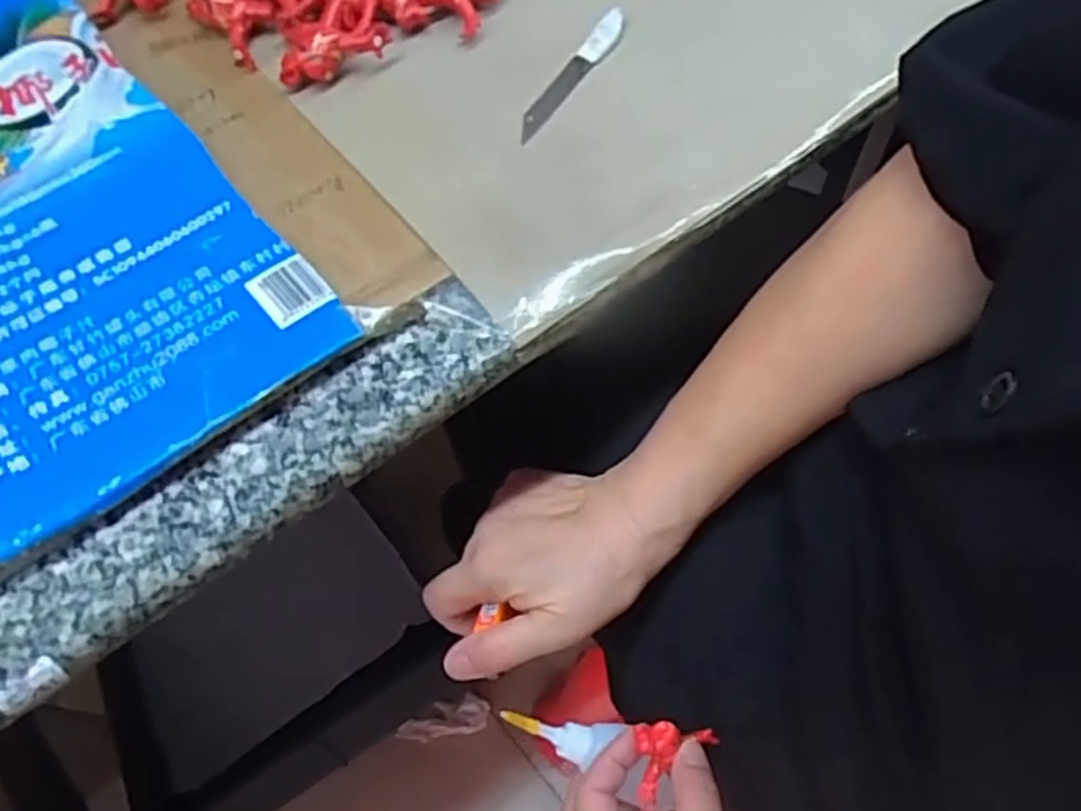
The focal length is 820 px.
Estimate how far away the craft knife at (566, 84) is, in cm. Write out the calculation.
Edge pixels: (624, 13), (520, 142)
Physical size parallel to the image plane ≈ 7.0 cm
Size in the image = sqrt((624 - 520)^2 + (142 - 13)^2) = 166 px
Distance = focal length * physical size / size in the image = 820 * 7.0 / 166 = 34.6 cm
